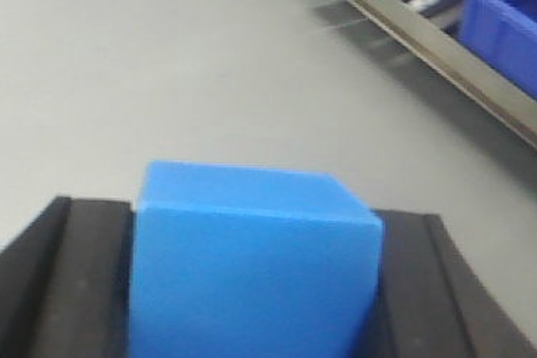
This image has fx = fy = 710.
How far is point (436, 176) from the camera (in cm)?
143.1
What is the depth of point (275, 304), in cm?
10.5
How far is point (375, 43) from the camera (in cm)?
171.0
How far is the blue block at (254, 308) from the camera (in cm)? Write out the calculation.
True size ≈ 3.5 cm
Edges: (131, 300), (366, 317)
Size in pixels = √((366 - 131)² + (317 - 300)²) = 236 px
Depth = focal length × true size / size in pixels = 710 × 3.5 / 236 = 10.5 cm
